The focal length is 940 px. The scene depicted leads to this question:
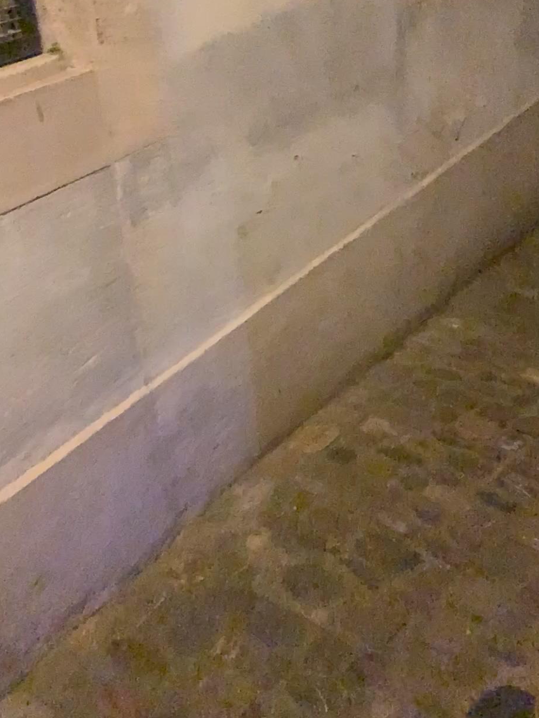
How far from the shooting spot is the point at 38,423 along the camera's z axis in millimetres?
1560

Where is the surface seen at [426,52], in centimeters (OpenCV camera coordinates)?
(42, -83, 247)

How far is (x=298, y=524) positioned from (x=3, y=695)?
0.66 m

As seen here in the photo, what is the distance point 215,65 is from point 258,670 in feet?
3.56

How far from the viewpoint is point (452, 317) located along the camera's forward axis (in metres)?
2.80

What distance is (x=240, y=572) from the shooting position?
6.04 ft

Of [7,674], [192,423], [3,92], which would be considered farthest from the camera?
[192,423]

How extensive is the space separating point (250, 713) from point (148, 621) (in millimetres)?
271

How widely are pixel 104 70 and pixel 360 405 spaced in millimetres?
1158

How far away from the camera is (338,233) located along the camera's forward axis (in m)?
2.25

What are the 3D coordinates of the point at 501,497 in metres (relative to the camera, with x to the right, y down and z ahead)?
(0.49, 0.29, 2.01)

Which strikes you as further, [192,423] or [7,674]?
[192,423]

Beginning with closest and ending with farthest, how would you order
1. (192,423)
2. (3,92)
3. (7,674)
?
1. (3,92)
2. (7,674)
3. (192,423)

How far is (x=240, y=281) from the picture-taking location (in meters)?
1.97

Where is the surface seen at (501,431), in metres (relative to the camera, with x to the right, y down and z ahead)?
(0.55, 0.17, 2.24)

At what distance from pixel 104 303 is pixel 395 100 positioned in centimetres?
111

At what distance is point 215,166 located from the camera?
5.90 feet

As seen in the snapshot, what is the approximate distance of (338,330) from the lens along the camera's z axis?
2.35 m

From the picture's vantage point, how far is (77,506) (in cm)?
167

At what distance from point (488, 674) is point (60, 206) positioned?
104cm

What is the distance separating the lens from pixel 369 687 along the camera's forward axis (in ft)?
5.24
